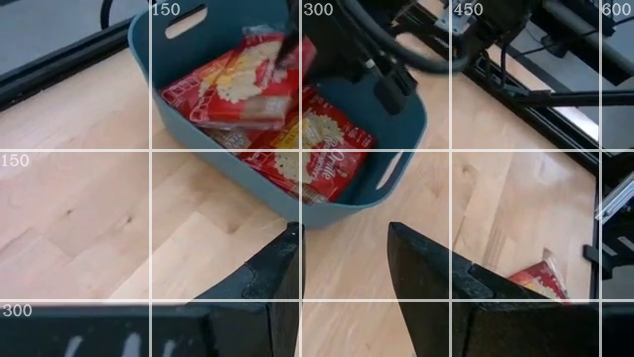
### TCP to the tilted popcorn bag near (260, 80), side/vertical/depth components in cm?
Left: 7.1 cm; up: 4.1 cm; forward: 23.9 cm.

